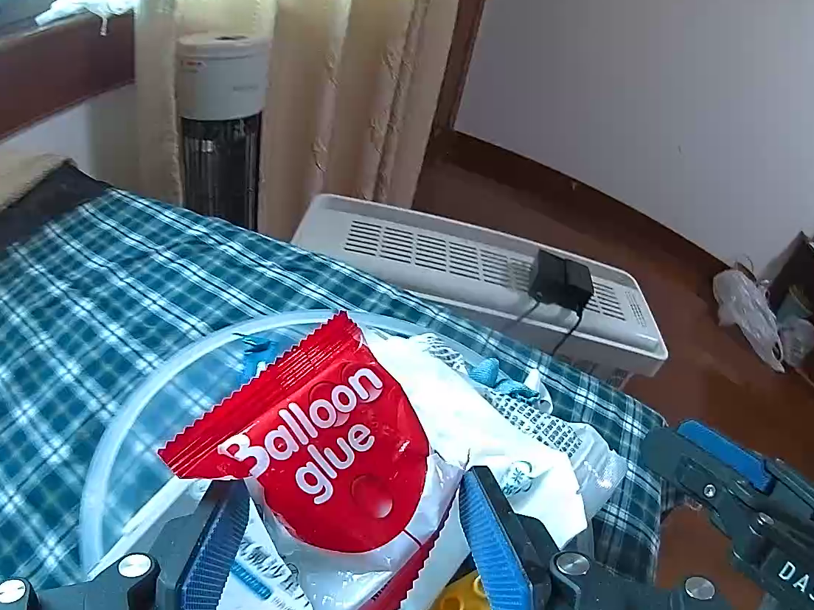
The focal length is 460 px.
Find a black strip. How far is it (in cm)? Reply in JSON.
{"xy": [65, 190], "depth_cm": 37.1}
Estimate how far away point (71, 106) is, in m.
0.419
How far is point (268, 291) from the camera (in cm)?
30.5
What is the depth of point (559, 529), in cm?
12.3
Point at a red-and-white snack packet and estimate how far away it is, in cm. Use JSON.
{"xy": [352, 489], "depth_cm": 10.3}
